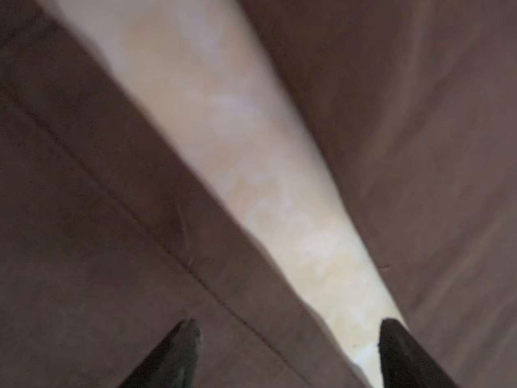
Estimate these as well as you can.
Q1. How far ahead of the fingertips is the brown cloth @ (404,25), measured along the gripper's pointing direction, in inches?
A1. 4.6 in

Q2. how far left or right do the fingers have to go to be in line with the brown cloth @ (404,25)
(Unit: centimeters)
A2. Right by 6.8 cm

